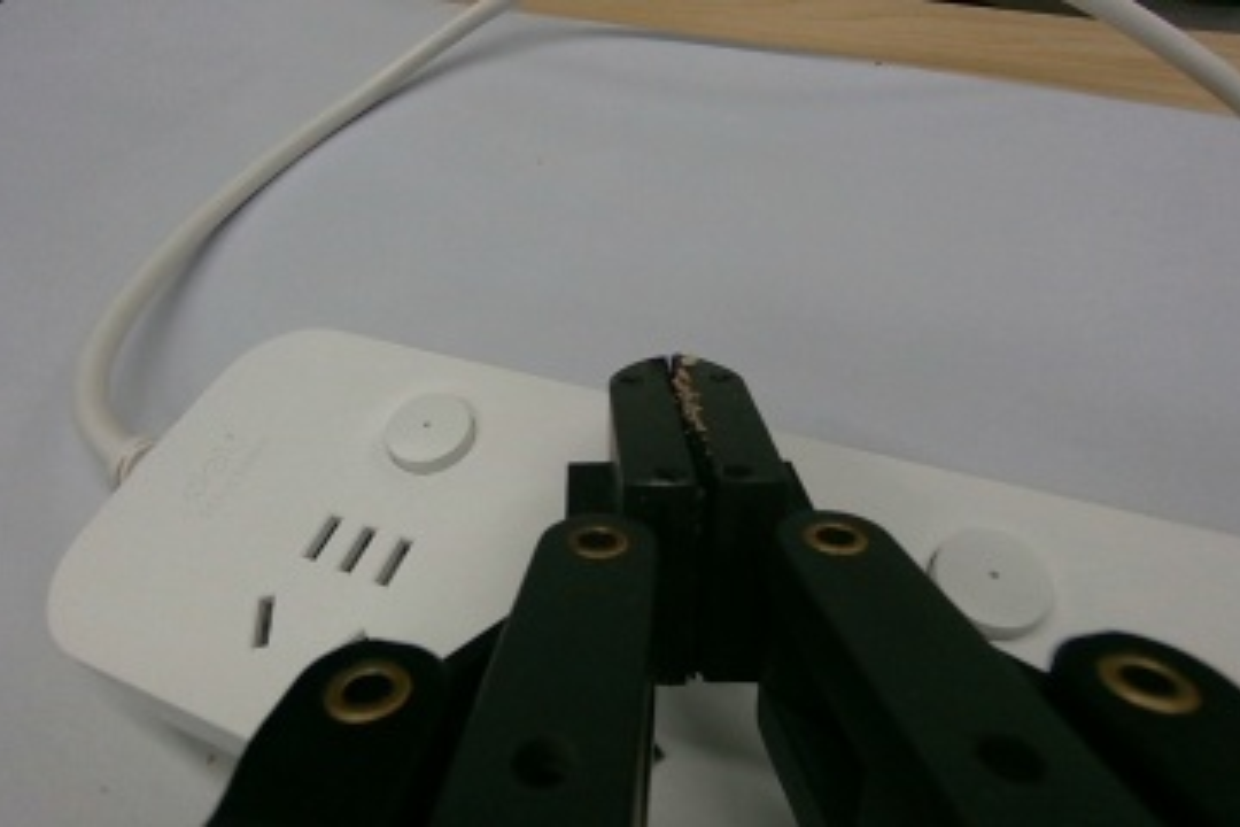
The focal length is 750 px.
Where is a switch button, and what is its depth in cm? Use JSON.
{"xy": [432, 432], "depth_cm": 11.7}
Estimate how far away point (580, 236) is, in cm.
20.3
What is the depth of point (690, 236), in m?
0.198
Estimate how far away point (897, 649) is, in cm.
5.6
